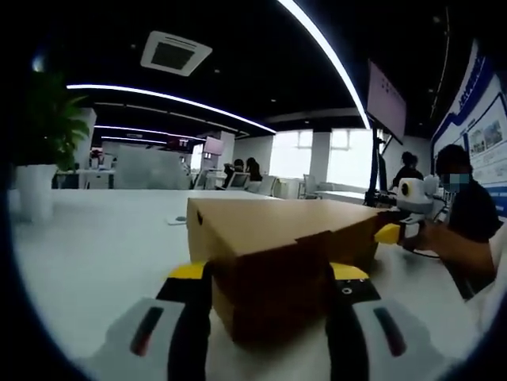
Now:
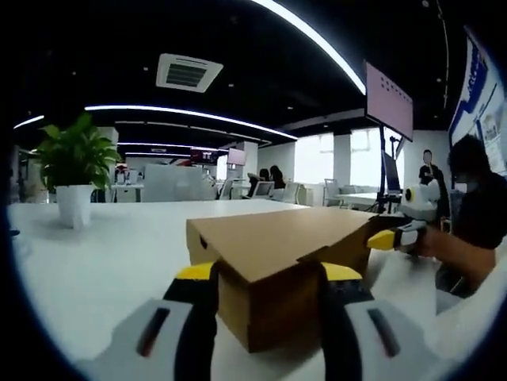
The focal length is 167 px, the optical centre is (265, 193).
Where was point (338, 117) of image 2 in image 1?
[321, 115]
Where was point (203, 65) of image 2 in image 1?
[191, 47]
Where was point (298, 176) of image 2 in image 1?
[273, 170]
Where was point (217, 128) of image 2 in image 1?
[196, 116]
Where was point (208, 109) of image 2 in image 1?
[190, 95]
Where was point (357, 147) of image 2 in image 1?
[337, 145]
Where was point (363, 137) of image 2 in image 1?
[343, 136]
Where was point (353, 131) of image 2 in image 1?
[334, 129]
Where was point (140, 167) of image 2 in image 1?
[115, 152]
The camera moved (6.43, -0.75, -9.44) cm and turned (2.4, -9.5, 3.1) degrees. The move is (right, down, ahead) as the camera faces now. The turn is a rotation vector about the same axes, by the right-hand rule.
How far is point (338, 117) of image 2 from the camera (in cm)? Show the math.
In image 1: (321, 115)
Lens distortion: too large to triangulate
Depth by eye ≈ 402.9 cm
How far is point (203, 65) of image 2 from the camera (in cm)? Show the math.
In image 1: (191, 47)
Lens distortion: too large to triangulate
Depth by eye ≈ 170.3 cm
